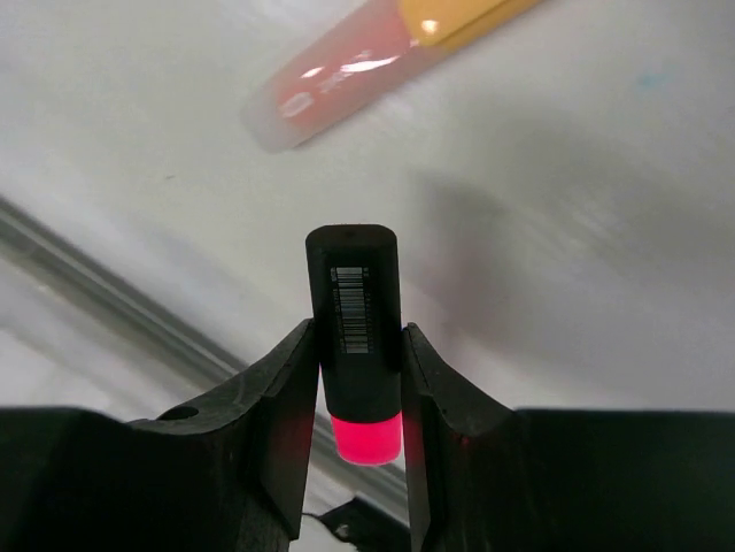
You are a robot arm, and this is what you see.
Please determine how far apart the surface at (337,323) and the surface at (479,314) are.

8.3 centimeters

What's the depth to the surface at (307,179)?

18.2 centimeters

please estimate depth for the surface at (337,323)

12.8 centimeters

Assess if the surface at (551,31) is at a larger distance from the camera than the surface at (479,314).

no

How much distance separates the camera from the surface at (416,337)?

12.5 centimeters

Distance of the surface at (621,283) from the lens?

15.7 centimeters

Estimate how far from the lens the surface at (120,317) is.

32.7 centimeters

